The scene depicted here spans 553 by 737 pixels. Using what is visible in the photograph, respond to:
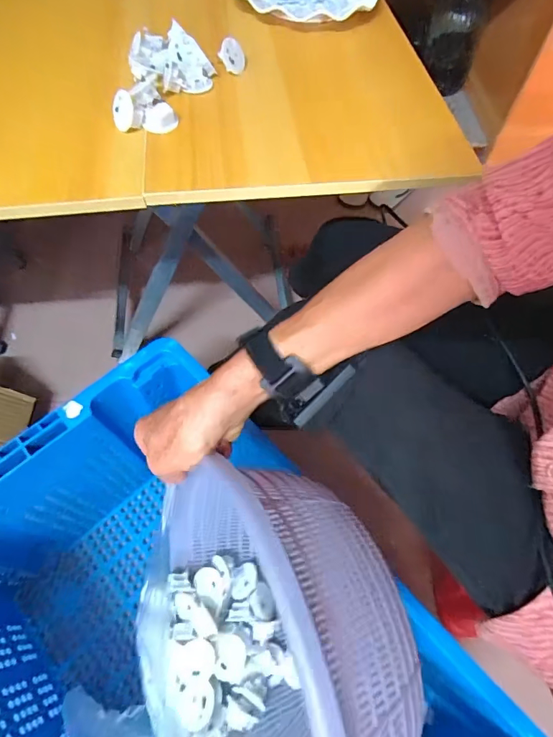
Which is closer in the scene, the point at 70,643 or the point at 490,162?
the point at 70,643

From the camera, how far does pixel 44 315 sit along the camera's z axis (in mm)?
921

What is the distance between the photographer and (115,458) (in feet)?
2.055

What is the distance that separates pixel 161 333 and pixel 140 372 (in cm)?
43.4

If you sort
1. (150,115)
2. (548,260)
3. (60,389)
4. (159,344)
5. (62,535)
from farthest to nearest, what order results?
(60,389), (62,535), (159,344), (150,115), (548,260)

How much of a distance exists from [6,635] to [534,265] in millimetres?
756

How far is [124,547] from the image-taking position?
73.3 centimetres

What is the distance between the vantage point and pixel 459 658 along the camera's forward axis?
0.412 m

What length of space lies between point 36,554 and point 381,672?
0.581 meters

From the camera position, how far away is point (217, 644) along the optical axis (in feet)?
1.436

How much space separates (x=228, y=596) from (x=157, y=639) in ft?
0.239

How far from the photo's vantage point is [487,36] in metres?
0.993

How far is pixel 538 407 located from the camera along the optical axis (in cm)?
39.1

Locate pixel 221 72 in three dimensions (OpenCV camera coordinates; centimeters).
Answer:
(-5.9, -31.8, 42.0)

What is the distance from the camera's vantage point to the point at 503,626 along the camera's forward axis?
35.6 centimetres

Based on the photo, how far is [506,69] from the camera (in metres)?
1.122

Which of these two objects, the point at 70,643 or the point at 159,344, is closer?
the point at 159,344

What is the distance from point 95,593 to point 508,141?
1477 millimetres

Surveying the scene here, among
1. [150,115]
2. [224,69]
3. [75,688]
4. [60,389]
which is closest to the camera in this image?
[150,115]

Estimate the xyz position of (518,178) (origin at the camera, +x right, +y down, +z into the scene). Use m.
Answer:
(0.152, -0.122, 0.251)

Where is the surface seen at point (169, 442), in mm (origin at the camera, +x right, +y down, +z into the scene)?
(-79, 51, 329)

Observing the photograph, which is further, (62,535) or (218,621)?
(62,535)

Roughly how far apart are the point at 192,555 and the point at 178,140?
436 mm
